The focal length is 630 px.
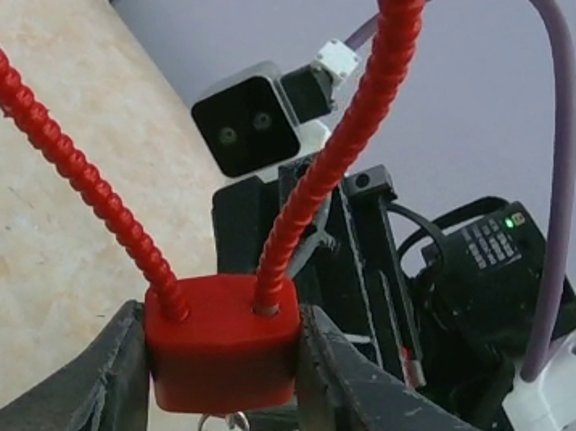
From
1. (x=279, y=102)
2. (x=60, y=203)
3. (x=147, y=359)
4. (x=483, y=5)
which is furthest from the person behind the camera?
(x=483, y=5)

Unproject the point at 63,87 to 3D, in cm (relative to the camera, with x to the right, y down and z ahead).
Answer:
(-22.6, -12.9, 61.8)

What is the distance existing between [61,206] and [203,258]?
162 mm

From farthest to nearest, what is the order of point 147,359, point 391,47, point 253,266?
point 253,266 → point 147,359 → point 391,47

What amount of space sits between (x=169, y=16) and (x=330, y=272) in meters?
0.74

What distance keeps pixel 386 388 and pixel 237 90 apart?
0.657 feet

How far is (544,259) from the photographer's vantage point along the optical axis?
287mm

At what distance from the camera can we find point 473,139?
744mm

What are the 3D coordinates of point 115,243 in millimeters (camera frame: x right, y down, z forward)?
(-146, 24, 519)

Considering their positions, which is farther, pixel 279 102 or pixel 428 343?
pixel 428 343

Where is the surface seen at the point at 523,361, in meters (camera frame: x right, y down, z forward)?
(0.114, 0.071, 0.316)

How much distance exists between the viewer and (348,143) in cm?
10.0

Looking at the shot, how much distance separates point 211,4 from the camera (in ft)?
2.81

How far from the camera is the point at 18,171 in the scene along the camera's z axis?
1.583ft

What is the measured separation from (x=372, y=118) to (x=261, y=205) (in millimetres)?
156

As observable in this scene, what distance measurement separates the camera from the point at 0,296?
1.276ft

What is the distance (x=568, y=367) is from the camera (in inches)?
12.90

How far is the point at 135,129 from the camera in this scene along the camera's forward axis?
0.68 metres

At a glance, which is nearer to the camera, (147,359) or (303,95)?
(147,359)

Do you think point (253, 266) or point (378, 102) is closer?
point (378, 102)

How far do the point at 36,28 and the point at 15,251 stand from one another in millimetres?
333

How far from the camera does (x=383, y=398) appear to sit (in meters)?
0.09

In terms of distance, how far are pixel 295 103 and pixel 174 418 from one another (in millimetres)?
266
